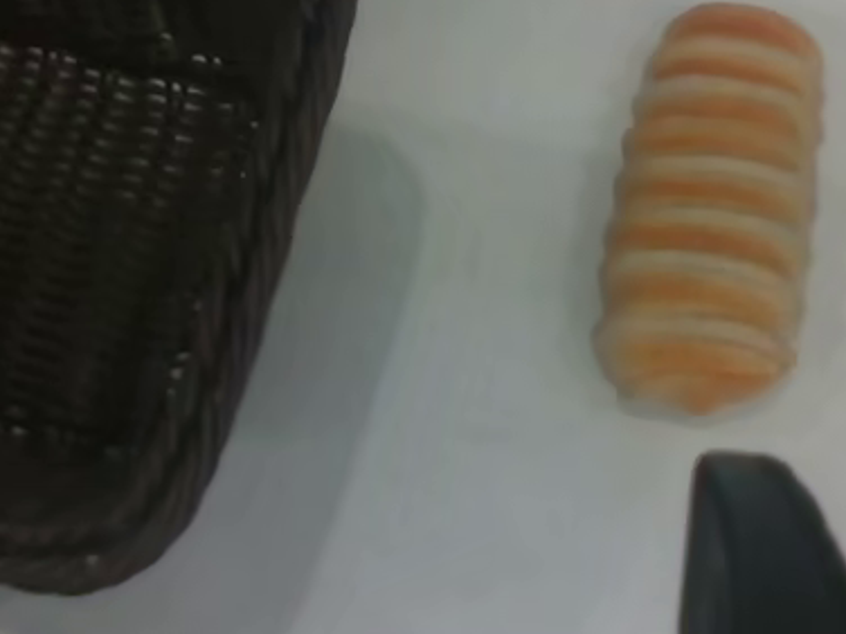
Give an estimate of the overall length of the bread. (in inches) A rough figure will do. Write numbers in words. six inches
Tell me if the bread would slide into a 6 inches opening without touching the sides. yep
